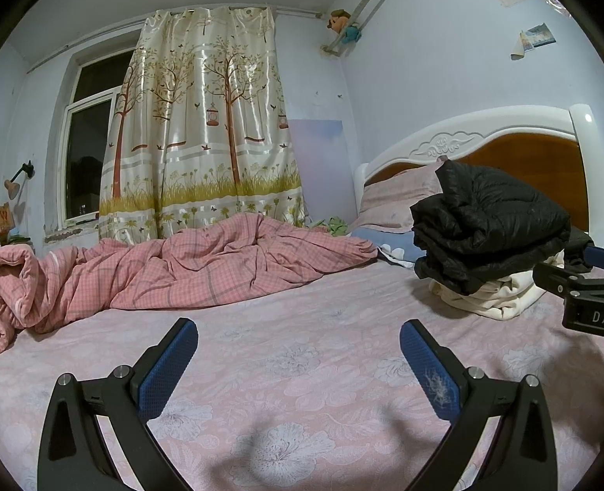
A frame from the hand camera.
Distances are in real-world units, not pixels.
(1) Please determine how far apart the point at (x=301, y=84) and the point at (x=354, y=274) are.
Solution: 143.8 cm.
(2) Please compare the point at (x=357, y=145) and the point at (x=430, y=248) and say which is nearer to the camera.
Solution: The point at (x=430, y=248).
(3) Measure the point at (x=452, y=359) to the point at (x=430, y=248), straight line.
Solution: 31.5 cm.
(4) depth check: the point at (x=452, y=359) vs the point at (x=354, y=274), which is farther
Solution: The point at (x=354, y=274).
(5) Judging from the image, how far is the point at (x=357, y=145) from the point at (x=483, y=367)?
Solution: 163.4 cm.
